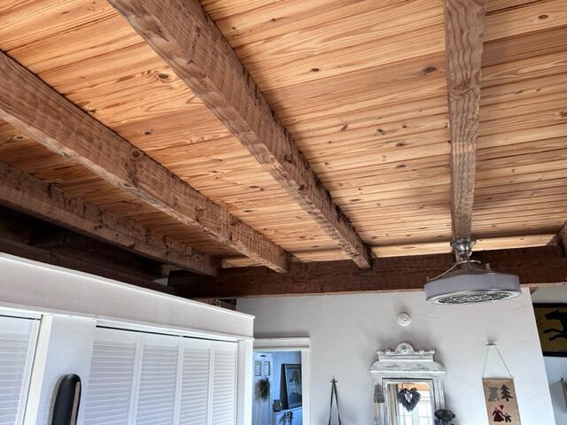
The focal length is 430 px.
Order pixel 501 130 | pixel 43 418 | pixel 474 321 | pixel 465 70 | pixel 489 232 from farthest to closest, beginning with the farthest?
pixel 474 321, pixel 489 232, pixel 43 418, pixel 501 130, pixel 465 70

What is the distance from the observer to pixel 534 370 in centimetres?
428

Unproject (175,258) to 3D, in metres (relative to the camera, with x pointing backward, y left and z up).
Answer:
(-3.46, 0.86, -0.37)

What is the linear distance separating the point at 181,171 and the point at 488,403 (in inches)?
156

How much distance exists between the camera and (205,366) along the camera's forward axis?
352 cm

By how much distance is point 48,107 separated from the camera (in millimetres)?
1440

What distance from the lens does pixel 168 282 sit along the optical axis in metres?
4.11

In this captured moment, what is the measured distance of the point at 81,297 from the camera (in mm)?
2348

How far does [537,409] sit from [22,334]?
446 cm

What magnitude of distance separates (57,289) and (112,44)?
4.78ft

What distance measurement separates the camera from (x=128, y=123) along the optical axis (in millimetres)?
1663

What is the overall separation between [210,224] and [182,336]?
124 cm

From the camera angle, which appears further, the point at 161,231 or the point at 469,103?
the point at 161,231

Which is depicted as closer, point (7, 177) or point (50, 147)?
point (50, 147)

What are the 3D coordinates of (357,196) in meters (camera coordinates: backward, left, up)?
(-2.41, -0.41, 0.09)

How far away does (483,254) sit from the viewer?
3.31 metres

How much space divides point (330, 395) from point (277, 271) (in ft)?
6.56

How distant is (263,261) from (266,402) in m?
4.58

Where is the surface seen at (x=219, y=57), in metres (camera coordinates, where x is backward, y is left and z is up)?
(-1.19, 0.18, 0.43)

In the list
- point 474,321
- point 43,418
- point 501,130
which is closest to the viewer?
point 501,130

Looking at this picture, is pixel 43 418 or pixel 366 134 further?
pixel 43 418

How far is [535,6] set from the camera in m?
1.13

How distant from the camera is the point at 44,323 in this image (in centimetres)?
214
